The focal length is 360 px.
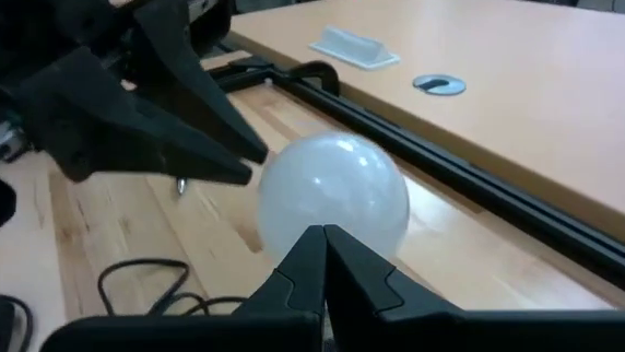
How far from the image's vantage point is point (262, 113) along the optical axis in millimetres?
496

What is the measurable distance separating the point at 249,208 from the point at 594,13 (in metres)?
0.95

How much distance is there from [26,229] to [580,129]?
1.953 ft

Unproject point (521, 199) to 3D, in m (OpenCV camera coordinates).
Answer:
(0.179, 0.020, 0.311)

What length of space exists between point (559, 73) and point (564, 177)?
11.51 inches

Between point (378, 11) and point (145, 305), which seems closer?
point (145, 305)

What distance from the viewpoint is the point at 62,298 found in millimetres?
257

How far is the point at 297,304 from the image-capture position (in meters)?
0.06

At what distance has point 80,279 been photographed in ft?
0.89

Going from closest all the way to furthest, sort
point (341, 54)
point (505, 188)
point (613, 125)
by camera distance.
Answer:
1. point (505, 188)
2. point (613, 125)
3. point (341, 54)

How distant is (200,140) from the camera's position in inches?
5.52

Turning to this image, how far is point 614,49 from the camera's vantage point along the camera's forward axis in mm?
631

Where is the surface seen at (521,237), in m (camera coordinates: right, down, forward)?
(0.171, 0.051, 0.296)

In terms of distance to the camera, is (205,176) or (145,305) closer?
(205,176)

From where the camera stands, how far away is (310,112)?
49.5 centimetres

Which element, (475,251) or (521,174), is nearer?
(475,251)

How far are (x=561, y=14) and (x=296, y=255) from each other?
1.02 meters

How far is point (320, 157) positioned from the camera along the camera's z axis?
0.427 ft

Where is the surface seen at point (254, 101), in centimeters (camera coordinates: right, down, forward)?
(-8.7, -11.1, 52.7)

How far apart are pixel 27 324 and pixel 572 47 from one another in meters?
0.85

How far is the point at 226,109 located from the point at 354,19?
0.81m

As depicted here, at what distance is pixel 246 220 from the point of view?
1.056ft

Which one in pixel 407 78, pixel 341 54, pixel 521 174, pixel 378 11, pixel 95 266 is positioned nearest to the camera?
pixel 95 266
